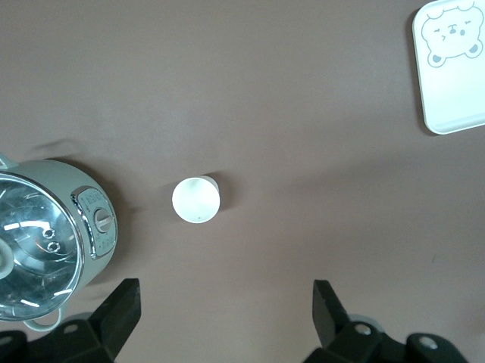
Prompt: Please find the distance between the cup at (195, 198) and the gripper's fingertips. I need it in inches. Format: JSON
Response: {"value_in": 13.9}

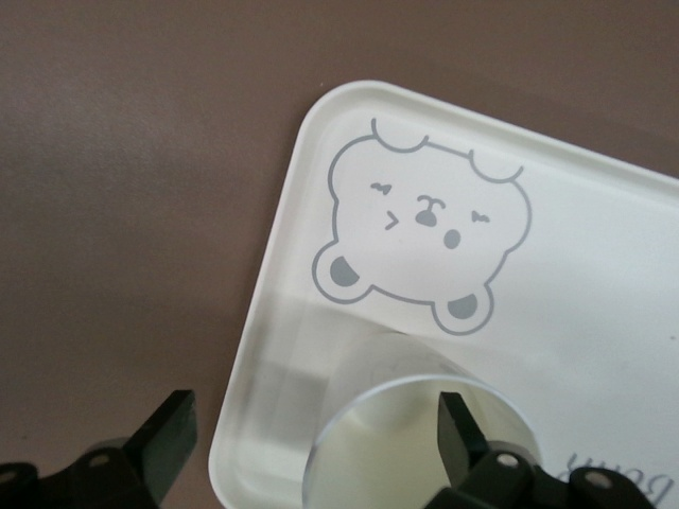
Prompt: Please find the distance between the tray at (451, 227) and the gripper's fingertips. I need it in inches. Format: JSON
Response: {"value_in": 4.3}

